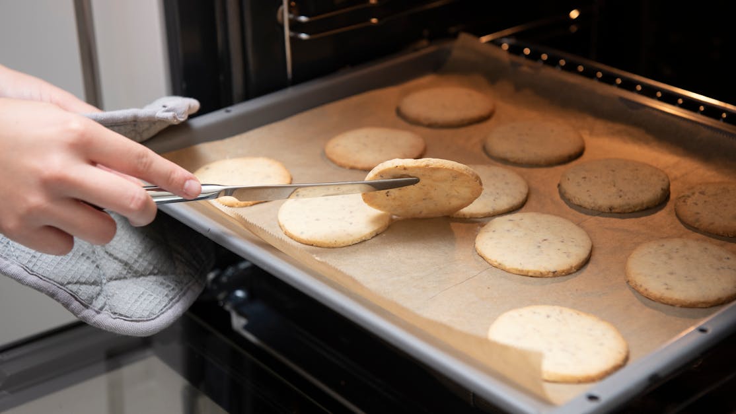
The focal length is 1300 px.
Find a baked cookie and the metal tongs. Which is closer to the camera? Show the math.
Baked cookie: at (563, 342), depth ≈ 65.4 cm
Metal tongs: at (281, 190), depth ≈ 72.8 cm
Depths: 65.4 < 72.8
Closer: baked cookie
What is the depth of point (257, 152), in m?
0.847
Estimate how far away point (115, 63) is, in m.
0.869
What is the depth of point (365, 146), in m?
0.849
